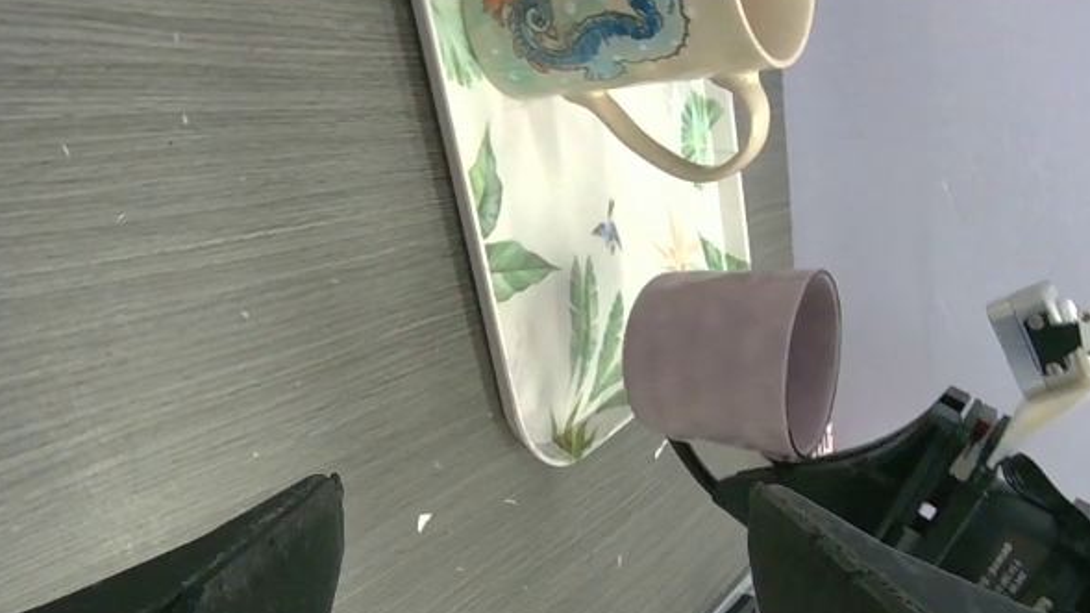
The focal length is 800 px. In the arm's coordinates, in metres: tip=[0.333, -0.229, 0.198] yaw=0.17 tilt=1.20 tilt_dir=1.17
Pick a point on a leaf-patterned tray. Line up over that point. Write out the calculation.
Leaf-patterned tray: pixel (587, 223)
Where the gripper would land: (94, 456)
Offset right in the picture ≈ 0.265 m
Offset up in the picture ≈ 0.125 m
Picture right, in the arm's axes = (cos(yaw), sin(yaw)) = (cos(0.17), sin(0.17)) = (0.986, 0.169)
Picture up, in the arm's axes = (-sin(yaw), cos(yaw)) = (-0.169, 0.986)
Move = offset right * picture right + offset up * picture up = 0.265 * (0.986, 0.169) + 0.125 * (-0.169, 0.986) = (0.240, 0.168) m
New position = tip + move = (0.333, -0.229) + (0.240, 0.168) = (0.573, -0.061) m
Length of the move = sqrt(0.240^2 + 0.168^2) = 0.293 m
Lined up to begin with (within 0.02 m)? 0.293 >= 0.02, so no
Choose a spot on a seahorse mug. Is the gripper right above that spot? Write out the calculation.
Seahorse mug: pixel (593, 17)
Where the gripper would land: (94, 456)
Offset right in the picture ≈ 0.153 m
Offset up in the picture ≈ 0.179 m
Picture right, in the arm's axes = (cos(yaw), sin(yaw)) = (cos(0.17), sin(0.17)) = (0.986, 0.169)
Picture up, in the arm's axes = (-sin(yaw), cos(yaw)) = (-0.169, 0.986)
Move = offset right * picture right + offset up * picture up = 0.153 * (0.986, 0.169) + 0.179 * (-0.169, 0.986) = (0.121, 0.202) m
New position = tip + move = (0.333, -0.229) + (0.121, 0.202) = (0.454, -0.027) m
Length of the move = sqrt(0.121^2 + 0.202^2) = 0.235 m
Lined up (within 0.02 m)? 0.235 >= 0.02, so no
